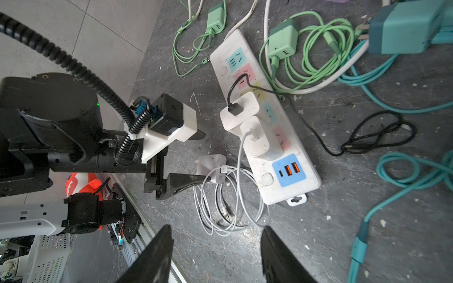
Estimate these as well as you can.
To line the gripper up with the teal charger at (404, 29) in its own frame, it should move 0.188 metres right and 0.109 metres up.
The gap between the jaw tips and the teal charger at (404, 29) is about 0.250 metres.
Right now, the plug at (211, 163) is 0.201 metres from the gripper tips.
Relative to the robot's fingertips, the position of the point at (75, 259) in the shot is lower.
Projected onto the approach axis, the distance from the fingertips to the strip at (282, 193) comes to 0.100 metres.
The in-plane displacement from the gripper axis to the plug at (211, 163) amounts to 0.006 metres left and 0.078 metres down.
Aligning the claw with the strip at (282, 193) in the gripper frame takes 0.091 metres right and 0.068 metres down.
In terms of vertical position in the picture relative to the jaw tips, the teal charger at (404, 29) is further up.
